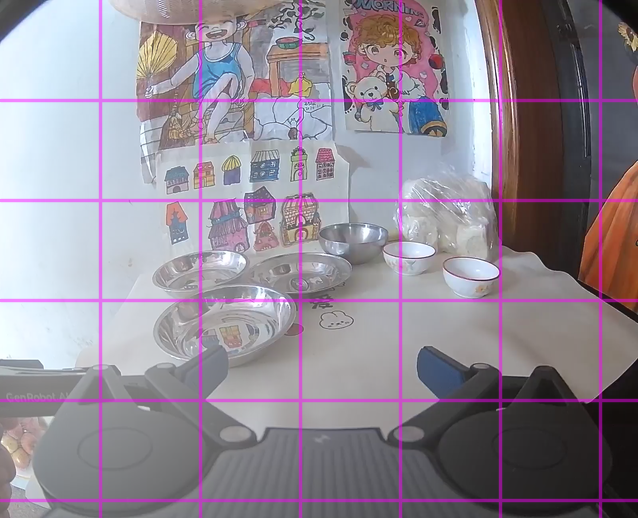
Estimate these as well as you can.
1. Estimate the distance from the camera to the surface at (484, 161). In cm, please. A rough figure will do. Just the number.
60
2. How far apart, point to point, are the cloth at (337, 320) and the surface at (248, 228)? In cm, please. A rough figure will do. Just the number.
30
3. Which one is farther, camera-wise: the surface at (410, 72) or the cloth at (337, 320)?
surface at (410, 72)
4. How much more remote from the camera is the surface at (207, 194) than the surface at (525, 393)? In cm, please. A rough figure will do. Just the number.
46
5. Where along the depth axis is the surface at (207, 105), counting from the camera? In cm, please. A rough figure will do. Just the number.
45
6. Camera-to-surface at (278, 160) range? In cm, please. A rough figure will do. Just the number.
53
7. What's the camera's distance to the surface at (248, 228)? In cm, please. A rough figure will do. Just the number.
56
